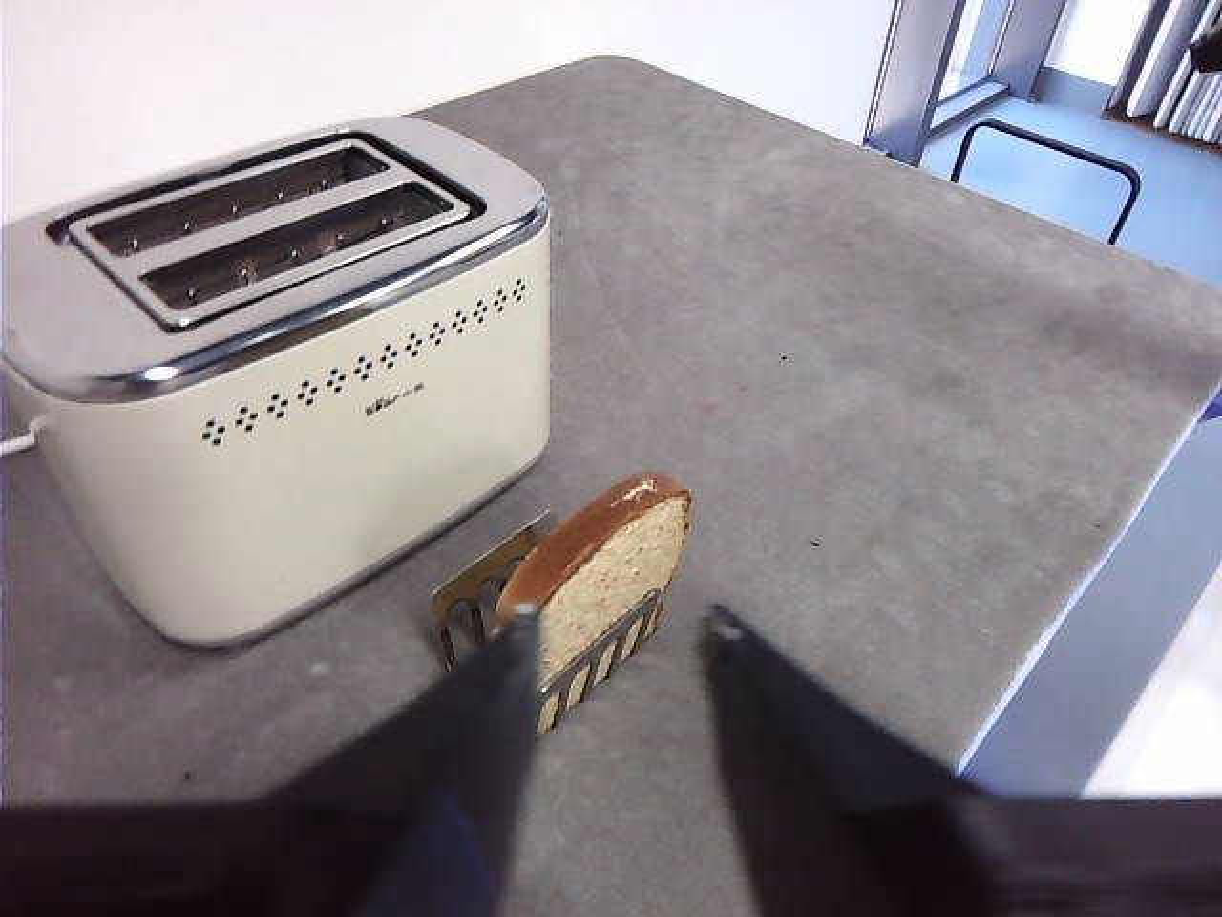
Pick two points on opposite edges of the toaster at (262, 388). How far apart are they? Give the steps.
Actual size ≈ 23.3 cm
Edge pixels: (44, 457), (548, 300)
Size in pixels = √((548 - 44)² + (457 - 300)²) = 528 px
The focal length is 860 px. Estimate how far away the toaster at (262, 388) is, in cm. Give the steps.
Depth = focal length · actual size / size in pixels = 860 · 23.3 / 528 = 38.0 cm
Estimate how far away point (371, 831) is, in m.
0.099
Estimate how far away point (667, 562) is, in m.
0.389
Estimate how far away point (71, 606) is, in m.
0.456
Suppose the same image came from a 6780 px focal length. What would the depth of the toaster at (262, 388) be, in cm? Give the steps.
Depth = focal length · actual size / size in pixels = 6780 · 23.3 / 528 = 299.2 cm
